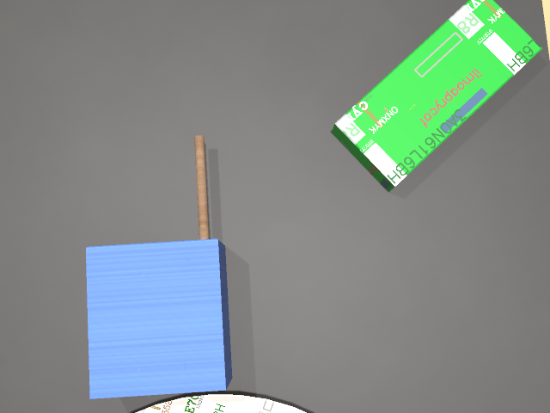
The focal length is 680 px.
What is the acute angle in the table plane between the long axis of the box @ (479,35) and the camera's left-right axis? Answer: 43°.
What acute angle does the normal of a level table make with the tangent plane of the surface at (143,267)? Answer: 90°.
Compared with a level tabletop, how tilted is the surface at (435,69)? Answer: 0°.
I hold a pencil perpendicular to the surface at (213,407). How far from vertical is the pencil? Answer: 26°.
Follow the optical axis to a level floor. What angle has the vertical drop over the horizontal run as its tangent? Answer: 83°.
